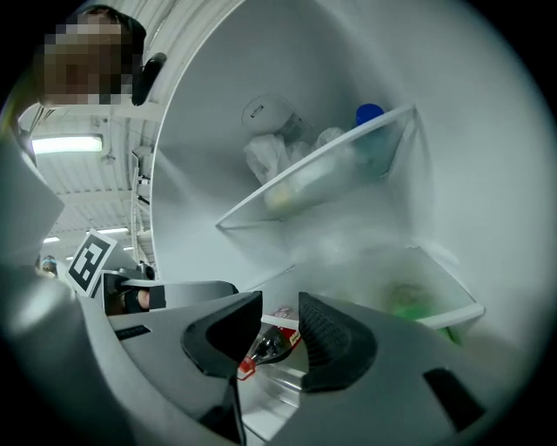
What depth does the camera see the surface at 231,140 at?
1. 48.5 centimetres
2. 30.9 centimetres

2

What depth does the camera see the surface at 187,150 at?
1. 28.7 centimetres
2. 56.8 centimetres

1

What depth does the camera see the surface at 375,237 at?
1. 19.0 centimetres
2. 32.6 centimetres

2

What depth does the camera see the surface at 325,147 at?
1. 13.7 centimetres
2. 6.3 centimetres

1

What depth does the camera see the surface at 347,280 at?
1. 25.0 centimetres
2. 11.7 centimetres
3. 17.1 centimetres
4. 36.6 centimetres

4

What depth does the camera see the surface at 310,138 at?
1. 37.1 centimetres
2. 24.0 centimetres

1

